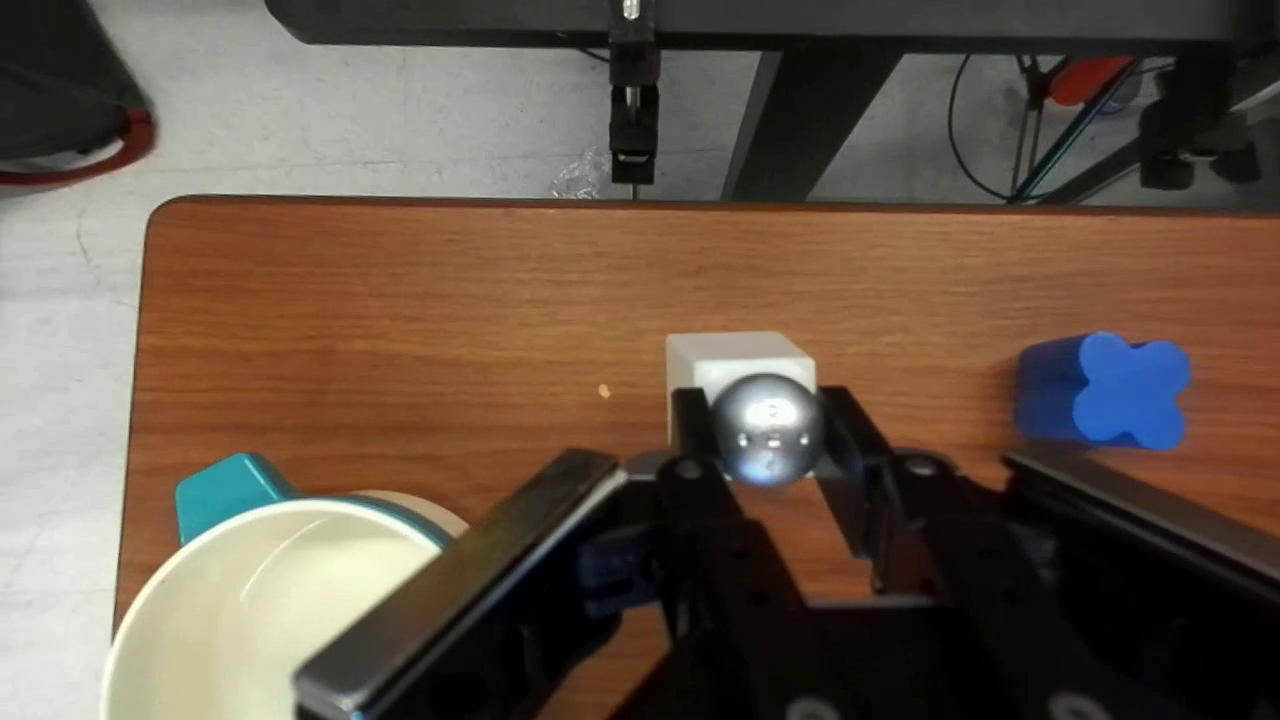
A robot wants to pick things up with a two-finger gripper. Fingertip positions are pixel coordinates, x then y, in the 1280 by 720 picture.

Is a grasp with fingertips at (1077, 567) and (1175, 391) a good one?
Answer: No

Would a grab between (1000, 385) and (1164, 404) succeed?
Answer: Yes

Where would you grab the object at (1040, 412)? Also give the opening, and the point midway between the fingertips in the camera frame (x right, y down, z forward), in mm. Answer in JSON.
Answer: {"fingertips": [[1070, 500], [1108, 295]], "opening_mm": 80, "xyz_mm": [169, 14, 278]}

